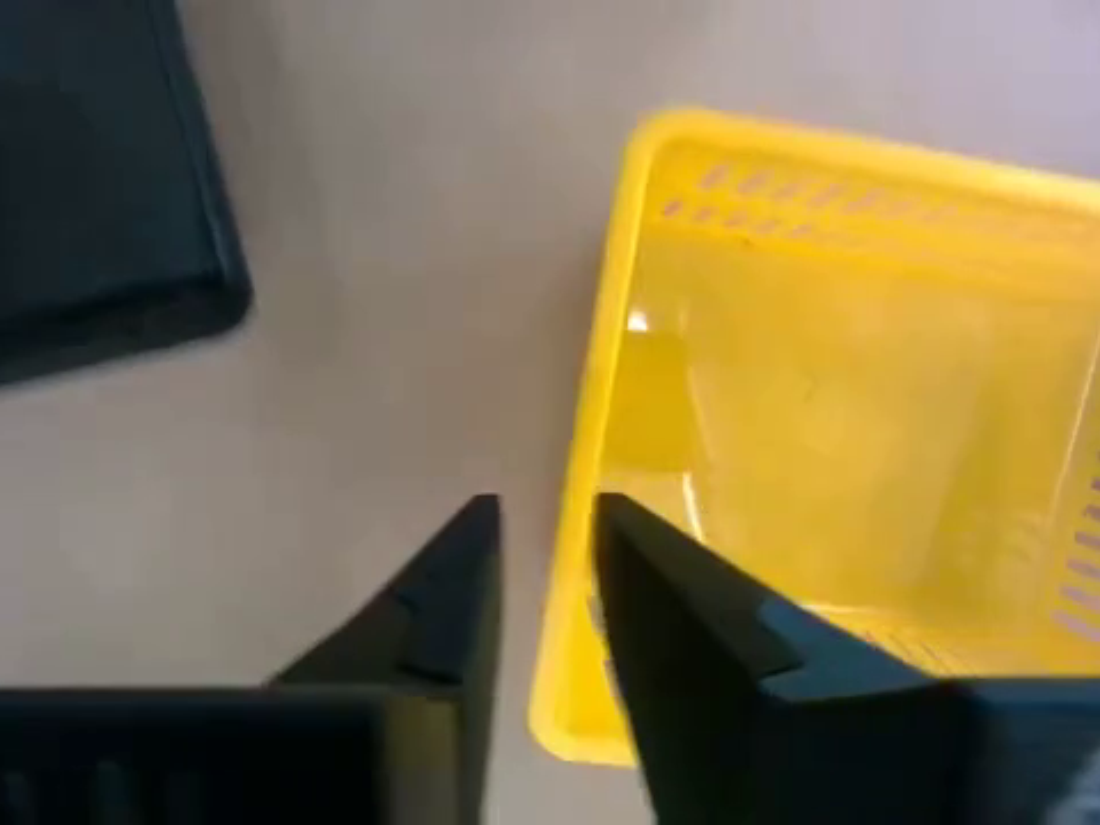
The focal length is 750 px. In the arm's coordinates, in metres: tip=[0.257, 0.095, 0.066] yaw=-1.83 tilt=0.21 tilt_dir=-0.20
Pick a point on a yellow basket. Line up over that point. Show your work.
Yellow basket: at (908, 388)
Spot straight below the gripper: (544, 438)
Gap right in the picture ≈ 0.088 m
Gap up in the picture ≈ 0.012 m
Picture right, in the arm's axes = (cos(yaw), sin(yaw)) = (cos(-1.83), sin(-1.83)) = (-0.256, -0.967)
Picture up, in the arm's axes = (-sin(yaw), cos(yaw)) = (0.967, -0.256)
Move = gap right · picture right + gap up · picture up = 0.088 · (-0.256, -0.967) + 0.012 · (0.967, -0.256) = (-0.011, -0.088) m
Target = tip + move = (0.257, 0.095) + (-0.011, -0.088) = (0.246, 0.007) m
Distance to move = √((-0.011)² + (-0.088)²) = 0.089 m
Lined up already (within 0.02 m)? 0.089 ≥ 0.02, so no
